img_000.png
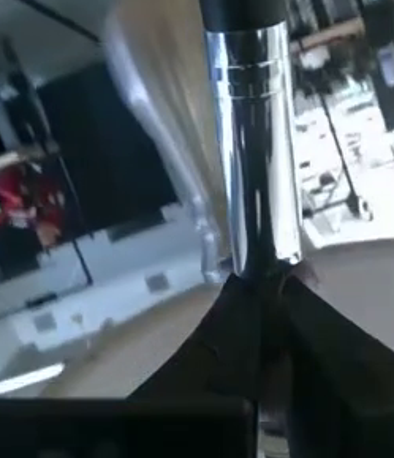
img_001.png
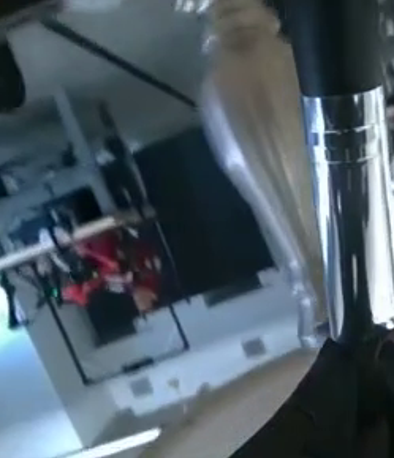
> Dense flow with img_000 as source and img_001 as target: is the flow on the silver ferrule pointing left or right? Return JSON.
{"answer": "right"}
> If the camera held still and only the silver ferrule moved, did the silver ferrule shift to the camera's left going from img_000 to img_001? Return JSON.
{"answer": "no"}
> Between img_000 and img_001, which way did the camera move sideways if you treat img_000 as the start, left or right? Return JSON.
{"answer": "left"}
